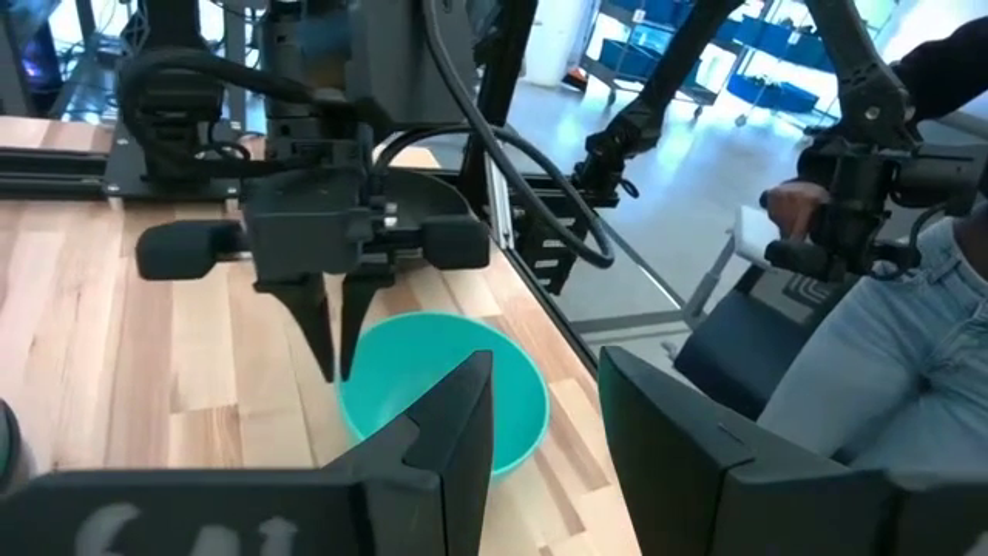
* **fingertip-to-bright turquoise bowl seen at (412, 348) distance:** 30.4cm
